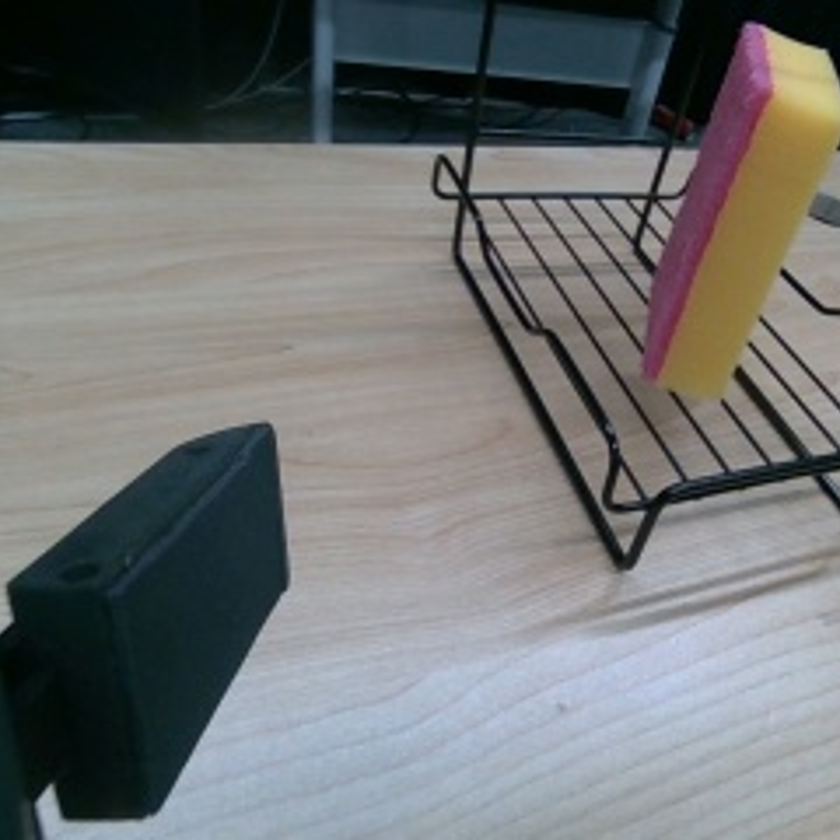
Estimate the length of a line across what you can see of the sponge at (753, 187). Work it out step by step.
Real span ≈ 11.7 cm
Edge pixels: (679, 389), (805, 48)
Span in the image = √((805 - 679)² + (389 - 48)²) = 364 px
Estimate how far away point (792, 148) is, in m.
0.21
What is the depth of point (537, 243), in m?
0.41
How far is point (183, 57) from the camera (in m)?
1.39
